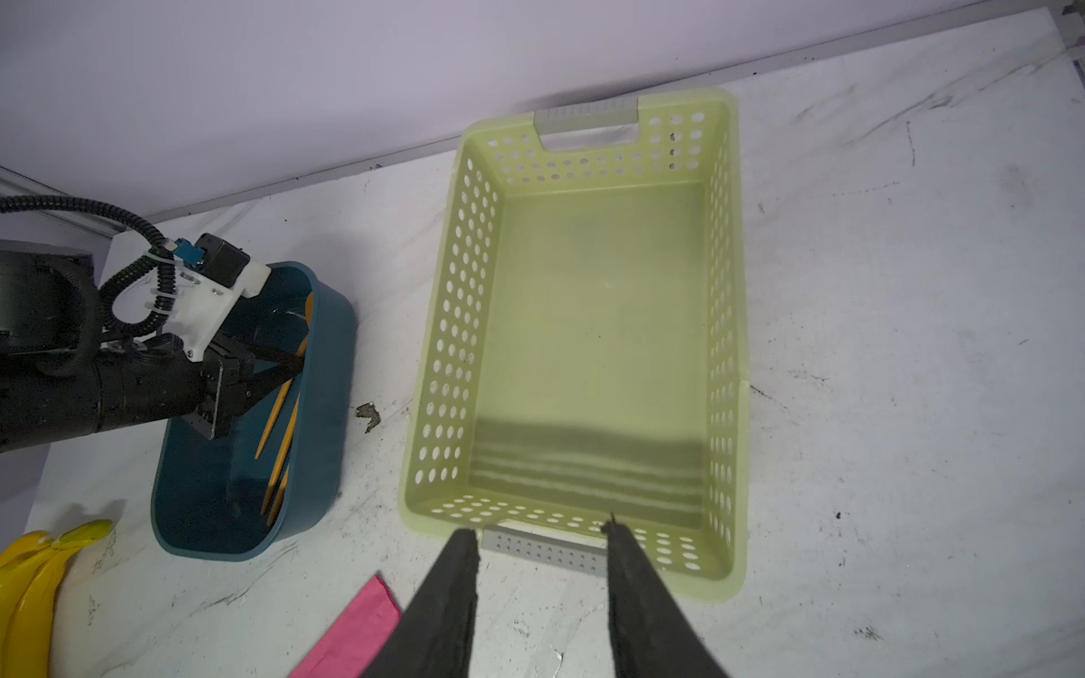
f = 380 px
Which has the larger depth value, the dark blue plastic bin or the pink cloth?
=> dark blue plastic bin
